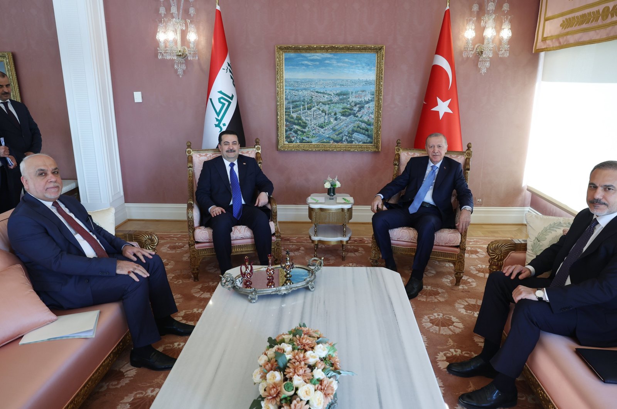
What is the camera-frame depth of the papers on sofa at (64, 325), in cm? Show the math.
Opposite edges: (24, 335), (97, 324)
Physical size parallel to the image plane ≈ 35.2 cm
Size in pixels = √((97 - 24)² + (335 - 324)²) = 74 px
Focal length ≈ 410 px
Depth = focal length · physical size / size in pixels = 410 · 35.2 / 74 = 195.0 cm
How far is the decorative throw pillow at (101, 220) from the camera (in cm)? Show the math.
Opposite edges: (111, 207), (112, 234)
Physical size parallel to the image plane ≈ 18.1 cm
Size in pixels = √((112 - 111)² + (234 - 207)²) = 27 px
Depth = focal length · physical size / size in pixels = 410 · 18.1 / 27 = 274.9 cm
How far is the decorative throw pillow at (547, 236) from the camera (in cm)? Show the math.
Opposite edges: (526, 213), (526, 265)
Physical size parallel to the image plane ≈ 31.2 cm
Size in pixels = 265 - 213 = 52 px
Depth = focal length · physical size / size in pixels = 410 · 31.2 / 52 = 246.0 cm
